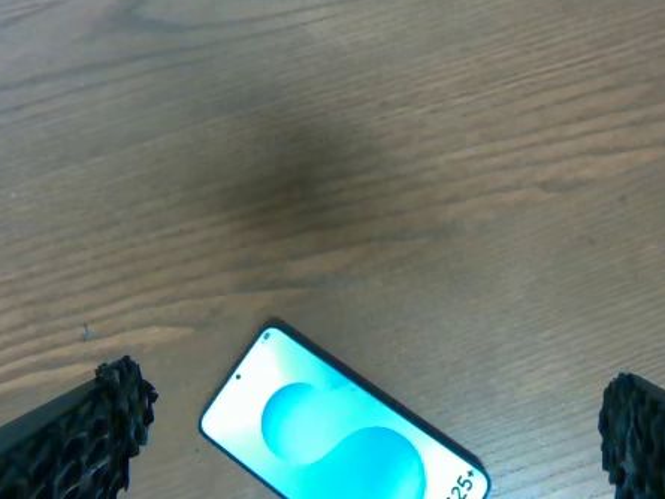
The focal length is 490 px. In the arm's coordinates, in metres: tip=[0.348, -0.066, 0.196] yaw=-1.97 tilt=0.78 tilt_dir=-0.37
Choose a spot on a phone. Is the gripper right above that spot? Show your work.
Phone: pixel (313, 429)
Spot straight below the gripper: (381, 397)
Gap right in the image ≈ -0.039 m
Gap up in the image ≈ -0.019 m
Image right, in the arm's axes = (cos(yaw), sin(yaw)) = (cos(-1.97), sin(-1.97)) = (-0.389, -0.921)
Image up, in the arm's axes = (-sin(yaw), cos(yaw)) = (0.921, -0.389)
Move = gap right * image right + gap up * image up = -0.039 * (-0.389, -0.921) + (-0.019) * (0.921, -0.389) = (-0.002, 0.043) m
Target = tip + move = (0.348, -0.066) + (-0.002, 0.043) = (0.346, -0.023) m
Length of the move = sqrt((-0.002)^2 + 0.043^2) = 0.043 m
Lined up (within 0.02 m)? 0.043 >= 0.02, so no
